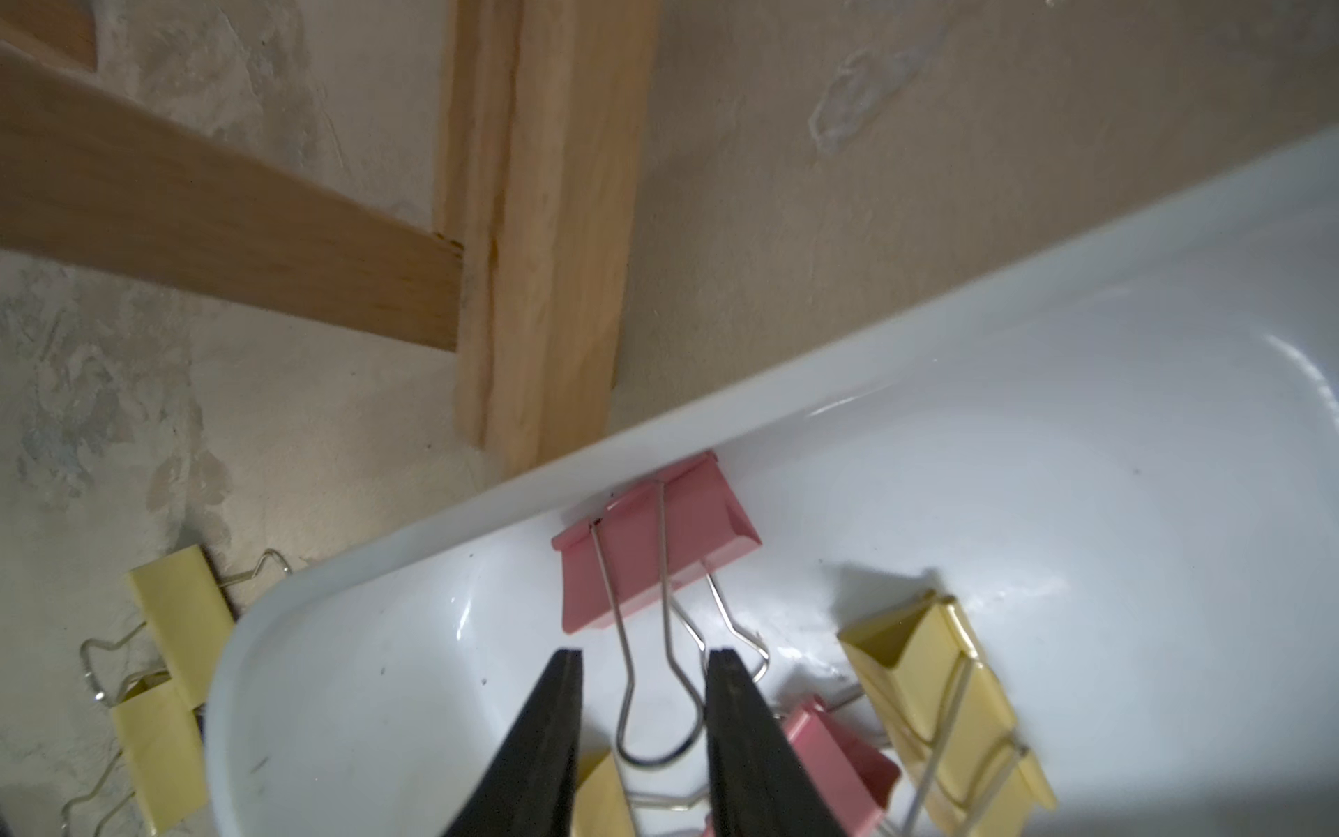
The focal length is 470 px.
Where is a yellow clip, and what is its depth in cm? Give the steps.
Pixel: (913, 652)
Edges: (896, 750), (1005, 695)
Size in pixels = √((1005 - 896)² + (750 - 695)²) = 122 px
True size ≈ 2.7 cm
Depth = focal length × true size / size in pixels = 470 × 2.7 / 122 = 10.4 cm
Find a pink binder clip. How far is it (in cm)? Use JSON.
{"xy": [708, 530], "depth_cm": 11.1}
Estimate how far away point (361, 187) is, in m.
0.134
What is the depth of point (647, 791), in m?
0.137
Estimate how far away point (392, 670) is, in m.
0.128
